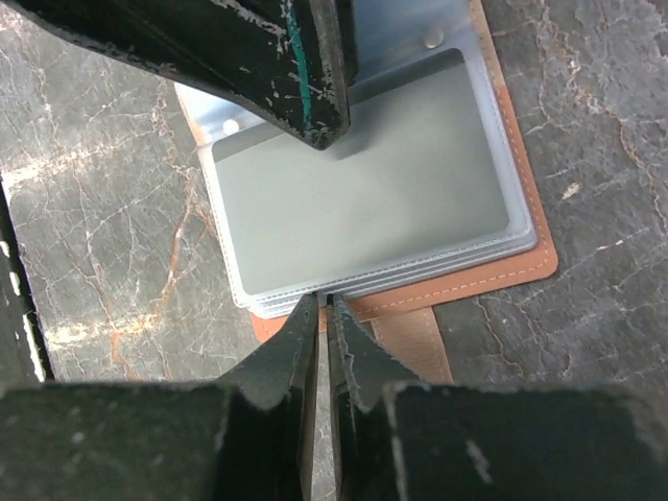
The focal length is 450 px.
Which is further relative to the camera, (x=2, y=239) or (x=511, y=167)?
(x=2, y=239)

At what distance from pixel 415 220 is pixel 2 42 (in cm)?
19.0

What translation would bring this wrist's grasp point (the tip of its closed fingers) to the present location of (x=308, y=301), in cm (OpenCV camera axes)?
(-0.3, -0.2, -1.6)

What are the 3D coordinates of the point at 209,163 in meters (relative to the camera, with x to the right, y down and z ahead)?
(-0.043, -0.030, 0.156)

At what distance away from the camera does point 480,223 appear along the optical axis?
5.29 inches

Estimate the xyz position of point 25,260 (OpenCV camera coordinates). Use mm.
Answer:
(-140, 5, 201)

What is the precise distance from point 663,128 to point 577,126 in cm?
2.2

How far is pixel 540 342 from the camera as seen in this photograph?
14.4 centimetres

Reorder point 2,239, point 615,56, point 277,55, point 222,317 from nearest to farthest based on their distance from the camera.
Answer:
point 277,55, point 615,56, point 222,317, point 2,239

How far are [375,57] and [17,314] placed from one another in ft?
0.645

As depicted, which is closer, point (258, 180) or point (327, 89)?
point (327, 89)

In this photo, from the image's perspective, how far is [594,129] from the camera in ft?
0.431

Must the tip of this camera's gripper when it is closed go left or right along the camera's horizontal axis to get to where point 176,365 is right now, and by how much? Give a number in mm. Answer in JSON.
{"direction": "left", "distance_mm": 61}

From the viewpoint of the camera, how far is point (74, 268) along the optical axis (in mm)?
194

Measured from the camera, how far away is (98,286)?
19.1 cm

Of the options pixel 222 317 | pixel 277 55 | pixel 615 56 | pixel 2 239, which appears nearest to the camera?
pixel 277 55

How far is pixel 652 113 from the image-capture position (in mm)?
127

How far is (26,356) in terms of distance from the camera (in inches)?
8.24

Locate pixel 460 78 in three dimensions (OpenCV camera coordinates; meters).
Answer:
(0.037, -0.050, 0.133)

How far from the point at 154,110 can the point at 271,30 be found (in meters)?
0.091

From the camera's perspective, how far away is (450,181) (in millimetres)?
135

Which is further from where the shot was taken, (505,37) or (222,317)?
(222,317)

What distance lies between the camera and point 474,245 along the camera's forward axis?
13.6 centimetres

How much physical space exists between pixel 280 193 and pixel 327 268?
2.9 centimetres

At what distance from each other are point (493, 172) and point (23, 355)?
22.1 cm

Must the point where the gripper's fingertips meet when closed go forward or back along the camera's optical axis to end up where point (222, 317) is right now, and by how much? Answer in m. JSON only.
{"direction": "forward", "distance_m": 0.026}

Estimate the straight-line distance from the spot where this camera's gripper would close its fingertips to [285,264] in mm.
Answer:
18
